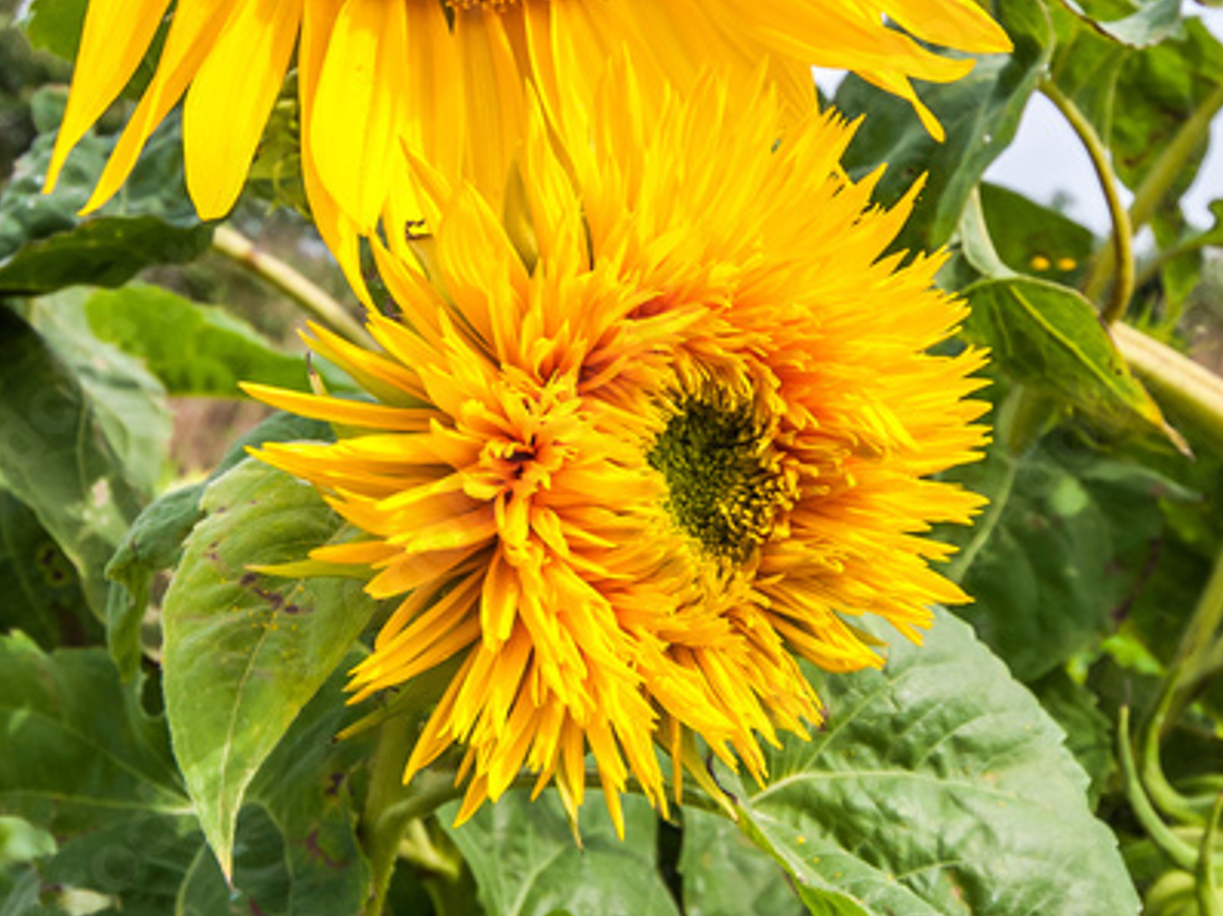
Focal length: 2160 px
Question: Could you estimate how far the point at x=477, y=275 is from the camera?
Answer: 34.4 centimetres

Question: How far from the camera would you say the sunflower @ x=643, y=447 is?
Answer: 35.4 centimetres

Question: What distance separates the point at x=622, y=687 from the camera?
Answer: 33.9 centimetres

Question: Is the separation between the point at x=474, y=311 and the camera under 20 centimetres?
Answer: no

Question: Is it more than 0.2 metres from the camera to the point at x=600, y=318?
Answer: yes

